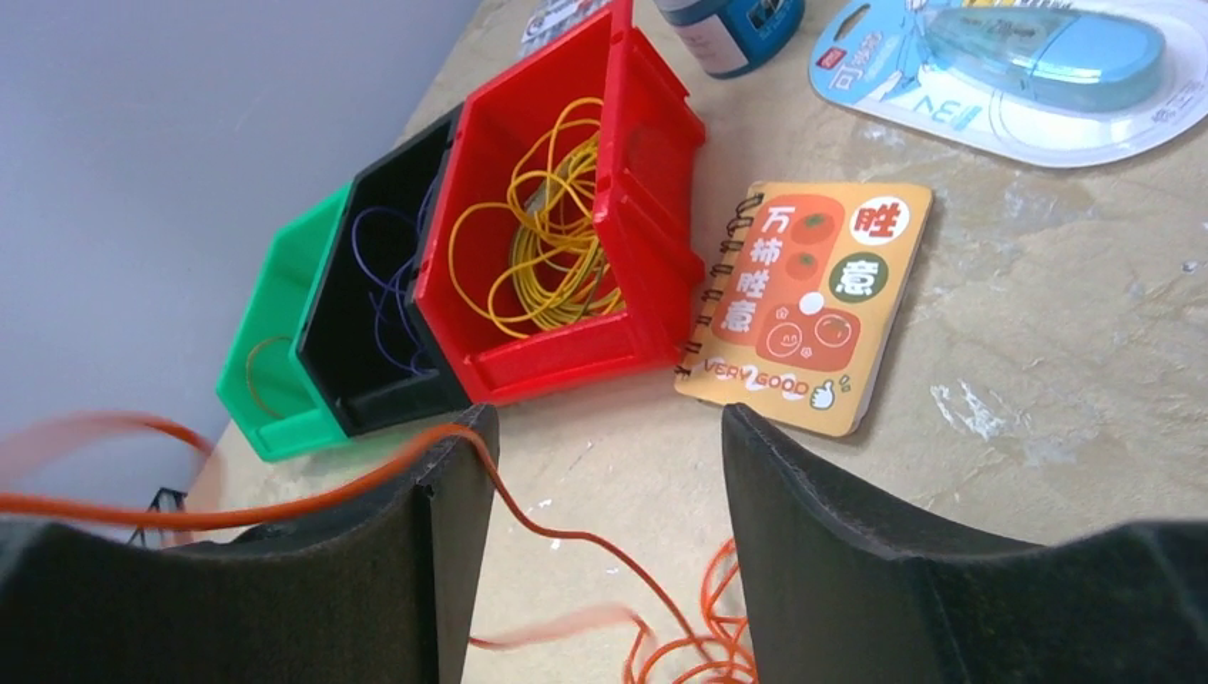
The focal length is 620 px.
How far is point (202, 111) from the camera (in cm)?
58.4
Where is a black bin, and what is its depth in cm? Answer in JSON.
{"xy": [379, 395], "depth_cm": 35.8}
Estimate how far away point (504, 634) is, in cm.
28.8
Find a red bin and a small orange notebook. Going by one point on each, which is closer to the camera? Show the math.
Red bin: at (547, 364), depth ≈ 28.7 cm
Small orange notebook: at (802, 298), depth ≈ 24.6 cm
Compare the depths: 24.6 < 28.7
Closer to the camera: small orange notebook
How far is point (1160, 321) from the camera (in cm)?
17.9
